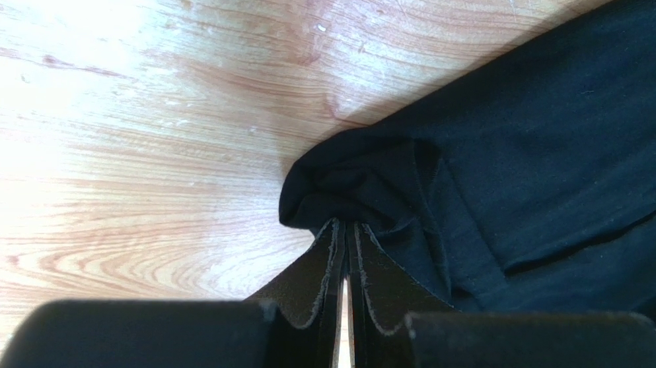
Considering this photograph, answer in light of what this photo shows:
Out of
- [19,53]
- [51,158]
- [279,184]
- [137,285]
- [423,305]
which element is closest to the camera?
[423,305]

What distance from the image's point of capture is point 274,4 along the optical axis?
11.1cm

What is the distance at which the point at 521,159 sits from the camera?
0.163m

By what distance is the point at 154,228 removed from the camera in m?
0.157

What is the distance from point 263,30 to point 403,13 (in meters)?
0.040

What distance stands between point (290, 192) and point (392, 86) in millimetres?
51

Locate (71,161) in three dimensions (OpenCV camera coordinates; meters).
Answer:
(-0.077, -0.007, 0.132)

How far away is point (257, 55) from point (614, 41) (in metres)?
0.116

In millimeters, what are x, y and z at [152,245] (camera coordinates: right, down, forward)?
(-65, 23, 162)

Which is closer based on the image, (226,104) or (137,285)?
(226,104)

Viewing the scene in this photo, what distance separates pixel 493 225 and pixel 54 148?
168 mm

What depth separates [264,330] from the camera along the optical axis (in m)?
0.033

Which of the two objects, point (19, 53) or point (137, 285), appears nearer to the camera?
point (19, 53)

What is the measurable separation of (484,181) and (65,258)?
0.523ft

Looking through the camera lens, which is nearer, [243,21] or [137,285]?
[243,21]

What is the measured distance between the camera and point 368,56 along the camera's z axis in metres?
0.126

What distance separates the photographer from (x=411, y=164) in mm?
149

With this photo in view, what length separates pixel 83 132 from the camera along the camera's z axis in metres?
0.126

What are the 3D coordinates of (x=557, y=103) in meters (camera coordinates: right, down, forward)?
(0.082, -0.029, 0.147)

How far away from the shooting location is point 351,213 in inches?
6.15

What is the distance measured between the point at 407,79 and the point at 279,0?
47mm

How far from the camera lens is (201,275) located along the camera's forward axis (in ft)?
0.586

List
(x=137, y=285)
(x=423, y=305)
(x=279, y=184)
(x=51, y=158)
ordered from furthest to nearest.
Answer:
(x=137, y=285) > (x=279, y=184) > (x=51, y=158) > (x=423, y=305)
